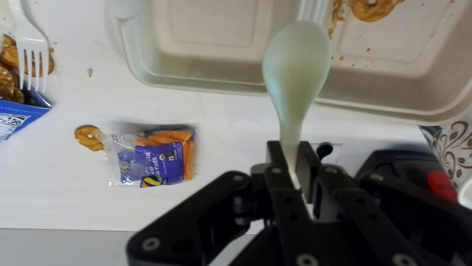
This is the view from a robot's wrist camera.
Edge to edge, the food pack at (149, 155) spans 69 mm.
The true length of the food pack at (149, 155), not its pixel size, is 107 mm.
